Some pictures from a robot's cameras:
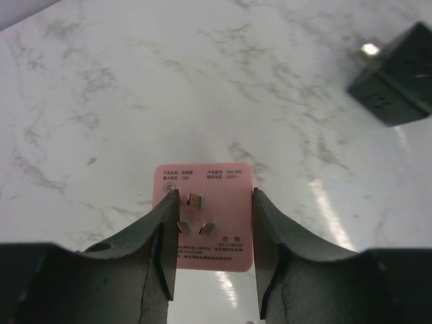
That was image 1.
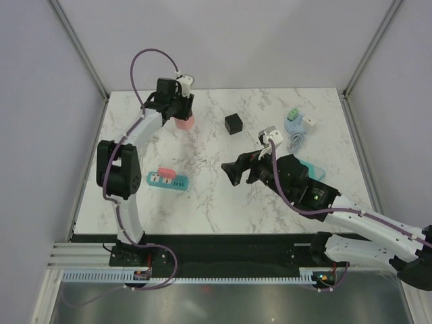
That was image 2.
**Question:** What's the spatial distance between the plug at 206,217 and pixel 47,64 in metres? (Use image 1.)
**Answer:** 0.261 meters.

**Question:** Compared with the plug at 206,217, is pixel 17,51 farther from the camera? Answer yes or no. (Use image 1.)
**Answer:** Yes.

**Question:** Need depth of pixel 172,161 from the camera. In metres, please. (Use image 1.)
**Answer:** 0.276 meters.

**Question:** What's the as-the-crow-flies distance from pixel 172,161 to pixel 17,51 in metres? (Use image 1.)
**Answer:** 0.206 meters.

